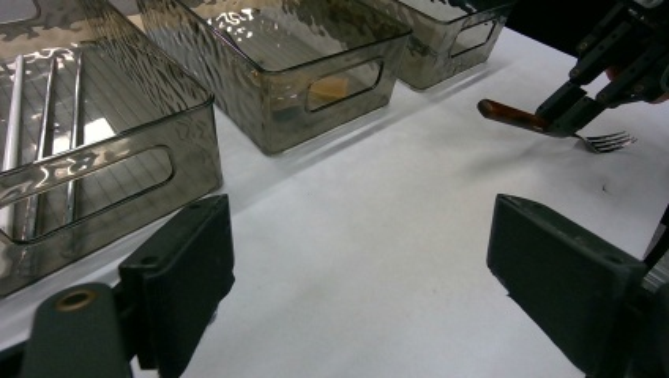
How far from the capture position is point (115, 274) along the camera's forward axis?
0.650 feet

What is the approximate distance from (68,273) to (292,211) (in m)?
0.137

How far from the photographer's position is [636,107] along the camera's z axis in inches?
16.29

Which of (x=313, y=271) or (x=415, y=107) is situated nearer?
(x=313, y=271)

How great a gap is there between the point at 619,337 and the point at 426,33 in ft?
1.072

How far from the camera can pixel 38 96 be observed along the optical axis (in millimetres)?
291

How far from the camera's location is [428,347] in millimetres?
194

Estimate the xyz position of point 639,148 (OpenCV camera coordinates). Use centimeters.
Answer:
(32.1, -4.3, 35.7)

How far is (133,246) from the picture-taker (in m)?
0.211

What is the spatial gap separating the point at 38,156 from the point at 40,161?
12.9cm

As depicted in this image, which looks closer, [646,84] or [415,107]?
[646,84]

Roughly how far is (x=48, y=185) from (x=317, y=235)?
0.149m

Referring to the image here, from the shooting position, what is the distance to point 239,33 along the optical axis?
41.2 cm

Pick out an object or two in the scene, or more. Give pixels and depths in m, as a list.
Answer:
- fork (543,128): 0.297 m

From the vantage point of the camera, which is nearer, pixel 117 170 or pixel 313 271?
pixel 313 271

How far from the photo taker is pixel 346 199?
26.0cm

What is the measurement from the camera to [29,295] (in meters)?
0.185

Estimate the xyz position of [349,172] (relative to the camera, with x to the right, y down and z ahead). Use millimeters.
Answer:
(12, -14, 280)
